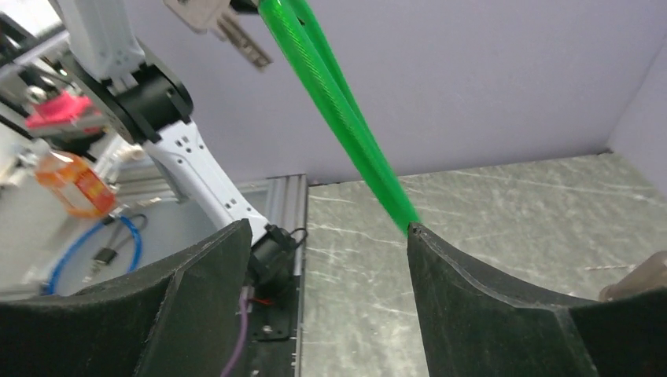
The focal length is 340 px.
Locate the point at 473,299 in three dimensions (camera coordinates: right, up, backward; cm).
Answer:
(2.9, -2.5, -7.4)

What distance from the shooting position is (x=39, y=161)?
0.722 meters

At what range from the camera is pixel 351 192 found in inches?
30.26

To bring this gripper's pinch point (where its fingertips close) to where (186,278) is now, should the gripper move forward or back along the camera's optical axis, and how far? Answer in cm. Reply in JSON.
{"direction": "back", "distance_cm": 6.0}

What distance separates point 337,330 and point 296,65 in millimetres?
496

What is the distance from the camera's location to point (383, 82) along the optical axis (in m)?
0.666

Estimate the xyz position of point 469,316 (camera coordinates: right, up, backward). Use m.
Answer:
(0.029, -0.029, -0.075)

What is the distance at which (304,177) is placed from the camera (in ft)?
2.698

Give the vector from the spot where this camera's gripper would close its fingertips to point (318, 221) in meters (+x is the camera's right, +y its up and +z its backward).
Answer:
(-0.038, -0.055, -0.568)

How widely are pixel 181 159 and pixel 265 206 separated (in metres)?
0.330

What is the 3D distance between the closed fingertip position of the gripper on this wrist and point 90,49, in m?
0.375

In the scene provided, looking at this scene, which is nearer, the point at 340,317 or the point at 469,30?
the point at 340,317

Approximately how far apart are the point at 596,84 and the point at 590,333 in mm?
842

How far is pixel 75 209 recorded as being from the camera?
769mm

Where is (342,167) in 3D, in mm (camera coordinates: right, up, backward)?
(7, 45, -805)

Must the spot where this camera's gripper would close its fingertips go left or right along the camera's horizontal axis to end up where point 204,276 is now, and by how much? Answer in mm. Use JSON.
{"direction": "left", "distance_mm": 34}

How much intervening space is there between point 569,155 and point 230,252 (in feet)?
2.977

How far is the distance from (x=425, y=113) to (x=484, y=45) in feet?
0.540

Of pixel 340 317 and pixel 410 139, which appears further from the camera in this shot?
pixel 410 139

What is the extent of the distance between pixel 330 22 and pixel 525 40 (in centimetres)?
35.8

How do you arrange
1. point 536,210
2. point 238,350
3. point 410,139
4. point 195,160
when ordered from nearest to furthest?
point 195,160 → point 238,350 → point 536,210 → point 410,139

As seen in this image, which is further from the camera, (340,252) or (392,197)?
(340,252)

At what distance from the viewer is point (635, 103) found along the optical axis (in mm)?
708

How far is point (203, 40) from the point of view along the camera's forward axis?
0.597 meters

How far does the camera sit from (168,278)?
0.274ft

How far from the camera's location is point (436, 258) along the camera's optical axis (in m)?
0.101

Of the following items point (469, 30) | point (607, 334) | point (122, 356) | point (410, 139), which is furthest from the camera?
point (410, 139)
